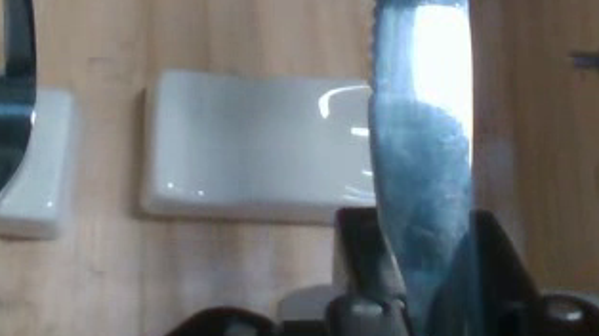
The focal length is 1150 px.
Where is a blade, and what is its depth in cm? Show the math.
Position in the image: (422, 16)
Edge pixels: (374, 25), (468, 25)
Size in the image = 468 - 374 = 94 px
True size ≈ 1.3 cm
Depth = focal length * true size / size in the image = 1150 * 1.3 / 94 = 15.9 cm
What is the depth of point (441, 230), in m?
0.17
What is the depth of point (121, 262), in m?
0.27
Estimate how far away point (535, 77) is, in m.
0.28
